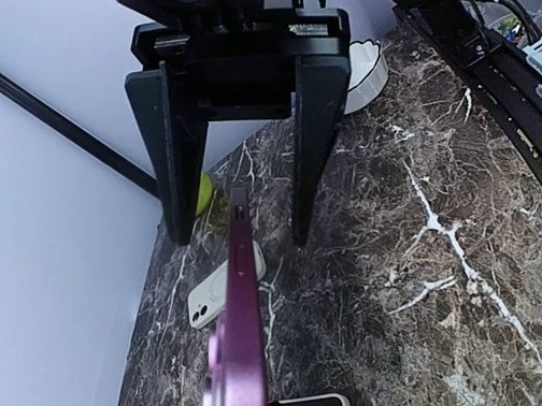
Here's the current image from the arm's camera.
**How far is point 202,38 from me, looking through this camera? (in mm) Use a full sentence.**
The z-distance from the camera to point 202,38 is 150 millimeters.

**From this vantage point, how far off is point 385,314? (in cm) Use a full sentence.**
Point 385,314 has a depth from the camera of 33 centimeters.

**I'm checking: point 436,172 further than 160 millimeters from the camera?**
yep

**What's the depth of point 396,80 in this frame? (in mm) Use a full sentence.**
The depth of point 396,80 is 513 millimeters.

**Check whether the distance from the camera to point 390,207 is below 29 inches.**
yep

